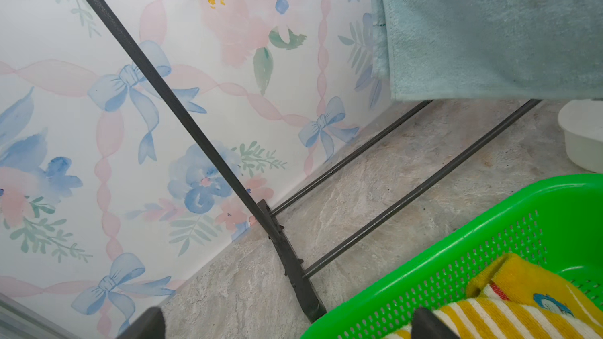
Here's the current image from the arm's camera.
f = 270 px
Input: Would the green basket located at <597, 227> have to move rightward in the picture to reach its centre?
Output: no
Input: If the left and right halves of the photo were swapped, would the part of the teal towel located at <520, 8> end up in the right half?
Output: no
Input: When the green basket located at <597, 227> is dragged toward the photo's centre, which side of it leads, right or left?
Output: left
